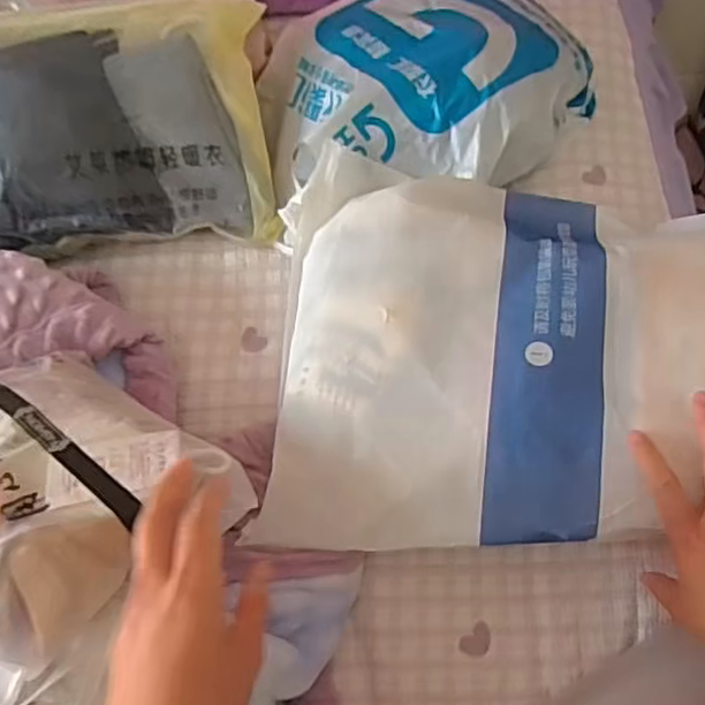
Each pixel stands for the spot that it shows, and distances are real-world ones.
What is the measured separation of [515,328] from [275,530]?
0.224 m

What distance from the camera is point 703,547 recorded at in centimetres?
39.8

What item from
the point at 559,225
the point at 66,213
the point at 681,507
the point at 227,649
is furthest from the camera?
the point at 66,213

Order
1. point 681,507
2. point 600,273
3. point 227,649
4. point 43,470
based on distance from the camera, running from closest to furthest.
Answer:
point 227,649, point 681,507, point 43,470, point 600,273

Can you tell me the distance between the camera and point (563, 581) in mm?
509

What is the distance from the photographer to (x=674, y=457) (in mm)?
439

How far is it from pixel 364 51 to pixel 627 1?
1.087 feet

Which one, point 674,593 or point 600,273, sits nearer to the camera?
point 674,593

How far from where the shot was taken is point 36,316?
61.5 cm

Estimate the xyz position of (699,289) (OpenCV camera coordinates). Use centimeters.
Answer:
(27.2, -4.8, 51.8)

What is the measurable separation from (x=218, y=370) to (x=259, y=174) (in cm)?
17.6

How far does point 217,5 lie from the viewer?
0.654 metres

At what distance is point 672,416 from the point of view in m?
0.459

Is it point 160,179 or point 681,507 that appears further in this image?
point 160,179

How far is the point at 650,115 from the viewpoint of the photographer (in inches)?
28.60

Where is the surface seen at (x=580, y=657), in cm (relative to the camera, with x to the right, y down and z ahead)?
(17.4, 23.2, 48.6)

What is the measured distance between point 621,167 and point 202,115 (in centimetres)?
37.9

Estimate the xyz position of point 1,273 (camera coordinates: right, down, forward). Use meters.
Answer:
(-0.270, -0.055, 0.621)

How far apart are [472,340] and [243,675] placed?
0.901ft

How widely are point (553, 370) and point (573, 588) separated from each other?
0.569 feet

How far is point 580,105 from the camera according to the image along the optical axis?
677mm

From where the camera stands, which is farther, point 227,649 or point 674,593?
point 674,593

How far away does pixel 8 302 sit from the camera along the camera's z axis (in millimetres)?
614
